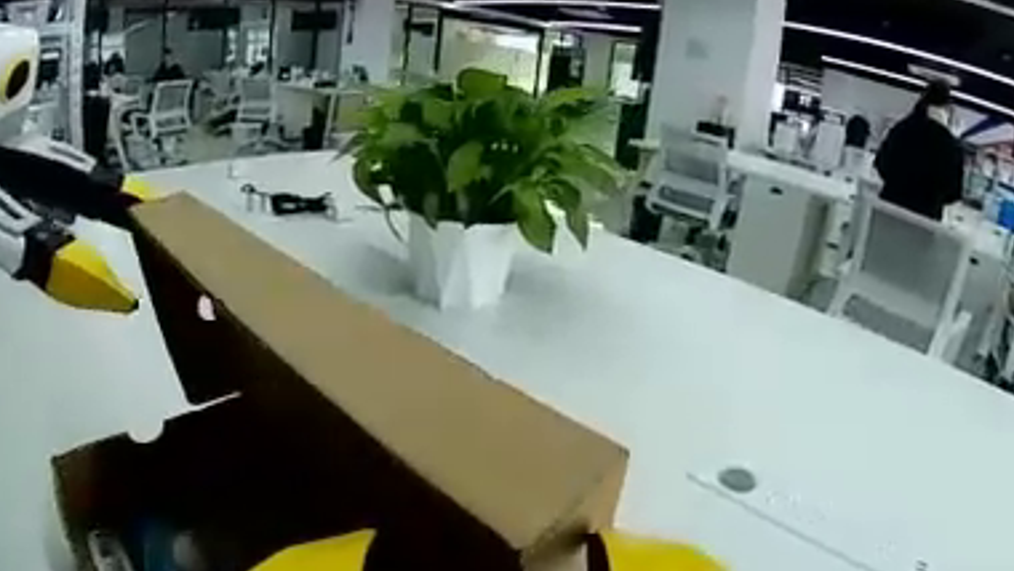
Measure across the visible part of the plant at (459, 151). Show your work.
True size ≈ 34.9 cm
Endpoints: (358, 133), (621, 181)
Apparent size = √((621 − 358)² + (181 − 133)²) = 267 px
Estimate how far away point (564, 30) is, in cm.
591.1
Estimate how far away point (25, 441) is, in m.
0.392
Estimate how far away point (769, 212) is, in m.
2.824
